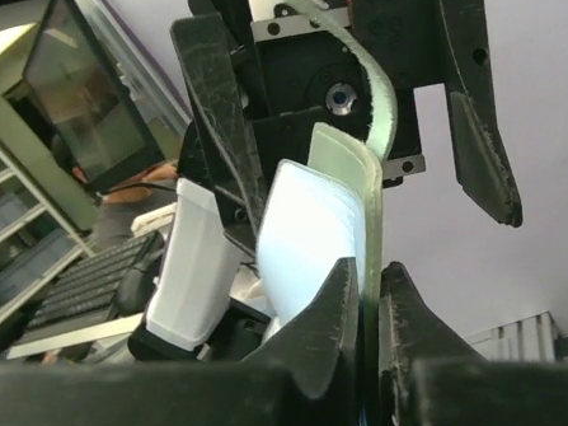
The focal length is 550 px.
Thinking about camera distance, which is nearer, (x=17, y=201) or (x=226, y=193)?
(x=226, y=193)

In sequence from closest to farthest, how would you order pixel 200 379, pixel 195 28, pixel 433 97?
1. pixel 200 379
2. pixel 195 28
3. pixel 433 97

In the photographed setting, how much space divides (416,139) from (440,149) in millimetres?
421

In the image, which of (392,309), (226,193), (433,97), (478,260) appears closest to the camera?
(392,309)

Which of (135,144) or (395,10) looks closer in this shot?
(395,10)

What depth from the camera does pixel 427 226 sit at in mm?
742

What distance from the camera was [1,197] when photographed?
4152 millimetres

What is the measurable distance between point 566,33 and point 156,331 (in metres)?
0.517

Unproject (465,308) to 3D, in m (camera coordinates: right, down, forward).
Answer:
(0.272, 0.143, 0.791)

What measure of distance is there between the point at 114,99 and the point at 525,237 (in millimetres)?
532

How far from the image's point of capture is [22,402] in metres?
0.036

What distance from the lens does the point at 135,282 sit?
0.683 m

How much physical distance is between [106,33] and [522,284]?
64.7 centimetres

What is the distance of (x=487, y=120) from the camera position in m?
0.218

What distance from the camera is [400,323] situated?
3.74 inches

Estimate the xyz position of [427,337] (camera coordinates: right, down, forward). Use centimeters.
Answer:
(2.4, 2.0, 8.8)

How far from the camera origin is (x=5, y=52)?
15.060 ft

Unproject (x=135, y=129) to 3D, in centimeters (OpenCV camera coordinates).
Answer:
(-15.7, -9.2, 63.3)

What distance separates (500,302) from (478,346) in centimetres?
7.6

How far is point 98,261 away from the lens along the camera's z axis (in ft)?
2.872

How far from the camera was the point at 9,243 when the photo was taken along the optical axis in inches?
159.67

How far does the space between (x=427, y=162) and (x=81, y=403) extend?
690 mm

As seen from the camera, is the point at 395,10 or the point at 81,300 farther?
the point at 81,300
